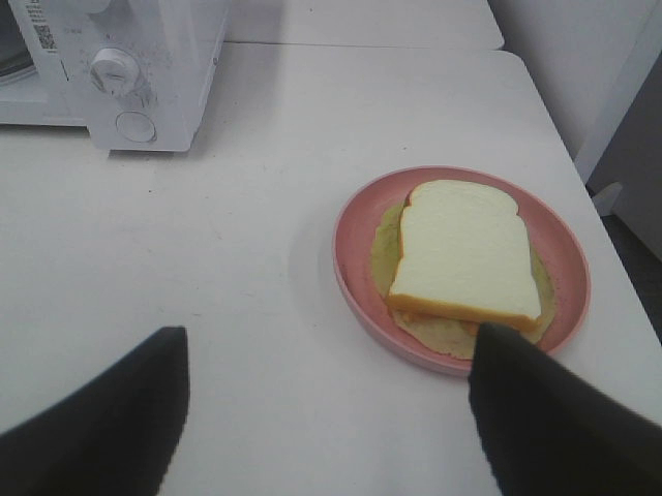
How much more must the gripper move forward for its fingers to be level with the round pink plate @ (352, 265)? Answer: 11.5 inches
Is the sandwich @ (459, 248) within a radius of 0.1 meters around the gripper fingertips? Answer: no
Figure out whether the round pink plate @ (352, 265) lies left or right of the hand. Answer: right
